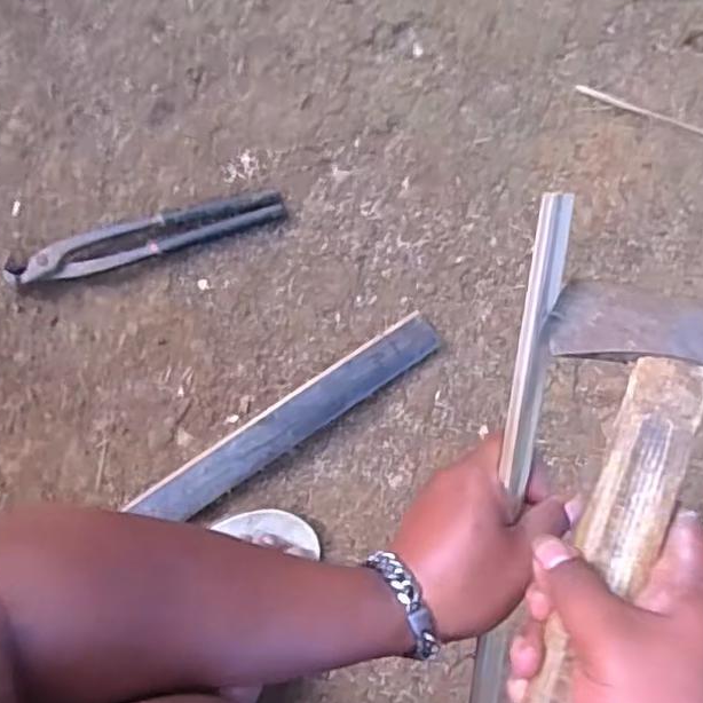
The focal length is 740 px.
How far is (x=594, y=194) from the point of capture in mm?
672

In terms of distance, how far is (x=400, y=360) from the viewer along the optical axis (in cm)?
61.9

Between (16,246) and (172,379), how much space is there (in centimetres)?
15.5

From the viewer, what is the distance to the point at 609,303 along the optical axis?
1.224 feet

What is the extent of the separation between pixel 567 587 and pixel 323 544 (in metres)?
0.328

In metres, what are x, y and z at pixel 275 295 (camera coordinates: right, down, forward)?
(-0.062, -0.042, 0.624)

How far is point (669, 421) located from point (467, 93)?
1.360ft

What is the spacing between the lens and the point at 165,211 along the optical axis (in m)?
0.617

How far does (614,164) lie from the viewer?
2.225ft

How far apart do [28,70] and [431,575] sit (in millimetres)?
505

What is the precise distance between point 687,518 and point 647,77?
1.672ft

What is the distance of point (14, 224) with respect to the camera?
0.594 meters

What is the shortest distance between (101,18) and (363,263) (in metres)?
0.285

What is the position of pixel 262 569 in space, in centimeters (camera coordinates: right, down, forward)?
(-3.8, 9.6, 31.3)

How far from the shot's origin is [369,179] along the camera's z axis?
0.645m

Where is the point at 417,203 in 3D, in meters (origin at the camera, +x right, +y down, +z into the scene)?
(0.057, -0.121, 0.638)

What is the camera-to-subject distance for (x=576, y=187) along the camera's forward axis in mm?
670

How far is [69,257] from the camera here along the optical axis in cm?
59.6
